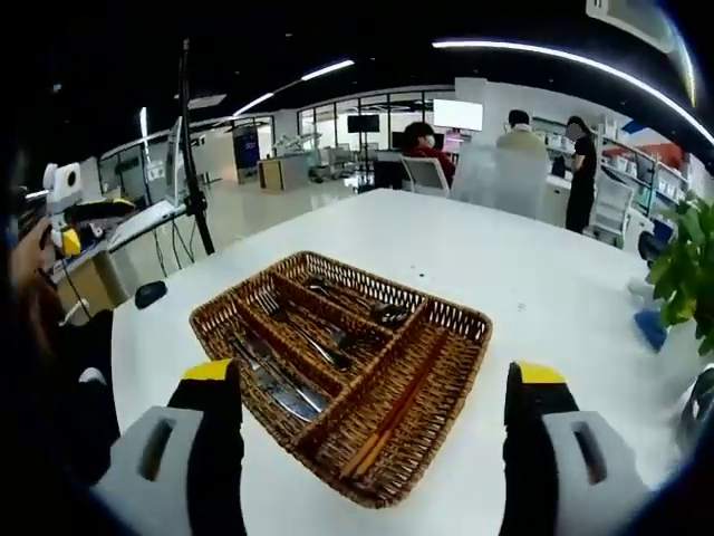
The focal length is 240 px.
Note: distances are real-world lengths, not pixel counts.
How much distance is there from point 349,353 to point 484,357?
0.180 meters

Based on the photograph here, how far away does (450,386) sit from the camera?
0.233 m

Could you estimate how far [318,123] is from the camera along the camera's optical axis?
5.725 meters

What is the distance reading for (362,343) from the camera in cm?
29.7

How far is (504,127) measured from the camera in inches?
147.48

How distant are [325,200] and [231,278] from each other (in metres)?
3.843

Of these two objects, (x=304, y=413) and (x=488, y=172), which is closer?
(x=304, y=413)

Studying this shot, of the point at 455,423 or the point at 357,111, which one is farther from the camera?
the point at 357,111

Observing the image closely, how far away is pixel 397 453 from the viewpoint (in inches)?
6.59

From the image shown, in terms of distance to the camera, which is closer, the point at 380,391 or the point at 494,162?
the point at 380,391

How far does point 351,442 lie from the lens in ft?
0.592

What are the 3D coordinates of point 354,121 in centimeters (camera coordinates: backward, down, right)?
(-376.9, -253.3, -28.2)

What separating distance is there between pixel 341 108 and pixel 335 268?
21.685 feet

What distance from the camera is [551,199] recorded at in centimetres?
190.6

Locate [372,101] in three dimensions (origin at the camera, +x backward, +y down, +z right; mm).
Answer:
(-5237, -4215, 64)

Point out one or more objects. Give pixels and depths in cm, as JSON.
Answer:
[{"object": "white table", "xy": [536, 279], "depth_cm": 41.1}, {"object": "dark tripod pole", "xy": [190, 159], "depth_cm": 54.2}, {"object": "brown wicker basket", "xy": [478, 326], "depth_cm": 27.6}]

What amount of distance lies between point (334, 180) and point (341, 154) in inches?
28.37

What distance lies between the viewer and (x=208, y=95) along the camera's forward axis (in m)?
3.283
